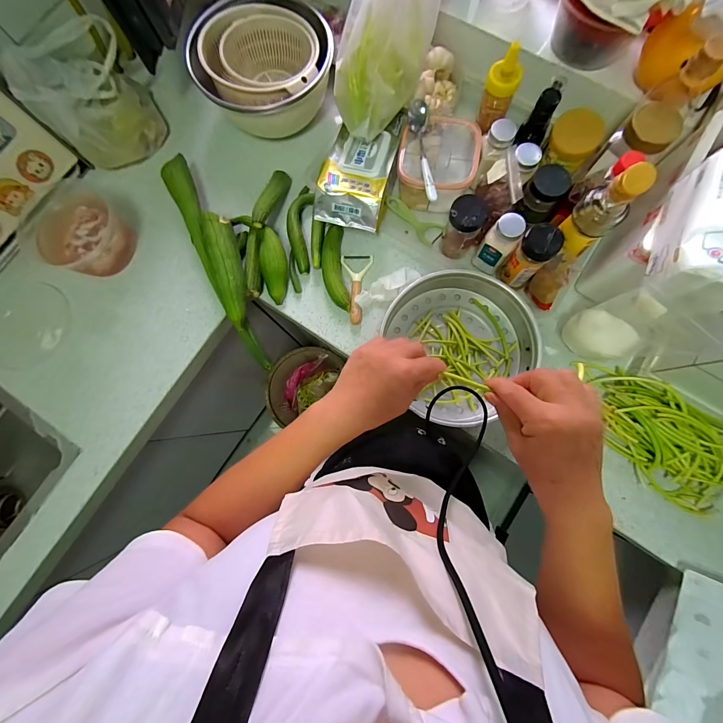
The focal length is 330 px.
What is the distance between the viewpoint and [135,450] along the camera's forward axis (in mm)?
622

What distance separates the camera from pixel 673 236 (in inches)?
16.09

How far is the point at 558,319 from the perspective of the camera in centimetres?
59.8

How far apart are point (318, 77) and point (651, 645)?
1.09 m

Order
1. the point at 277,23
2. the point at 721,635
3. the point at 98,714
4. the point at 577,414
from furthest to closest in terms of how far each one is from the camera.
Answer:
the point at 277,23, the point at 721,635, the point at 577,414, the point at 98,714

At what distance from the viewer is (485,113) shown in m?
0.57

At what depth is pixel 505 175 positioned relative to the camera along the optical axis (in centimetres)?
52.6

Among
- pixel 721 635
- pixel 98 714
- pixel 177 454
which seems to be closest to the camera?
pixel 98 714

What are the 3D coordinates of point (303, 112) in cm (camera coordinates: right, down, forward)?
(-11.6, -49.6, 65.8)

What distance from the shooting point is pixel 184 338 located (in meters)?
0.63

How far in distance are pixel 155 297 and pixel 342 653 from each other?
0.69 metres

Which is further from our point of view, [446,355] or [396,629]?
[446,355]

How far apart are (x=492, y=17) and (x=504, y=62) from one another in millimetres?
183

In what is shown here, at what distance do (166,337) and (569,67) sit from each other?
0.86 metres

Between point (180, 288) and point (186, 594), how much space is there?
583 millimetres

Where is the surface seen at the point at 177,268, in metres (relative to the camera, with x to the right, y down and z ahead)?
(-0.364, -0.184, 0.652)

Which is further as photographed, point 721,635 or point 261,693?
point 721,635

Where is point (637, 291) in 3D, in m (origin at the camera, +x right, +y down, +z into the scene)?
(0.364, -0.092, 0.435)

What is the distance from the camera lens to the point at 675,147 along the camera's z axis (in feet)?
1.81

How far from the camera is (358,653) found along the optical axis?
172mm

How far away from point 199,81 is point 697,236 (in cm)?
78.0

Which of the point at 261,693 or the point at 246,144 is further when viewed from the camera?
the point at 246,144

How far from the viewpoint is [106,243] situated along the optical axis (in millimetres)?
604
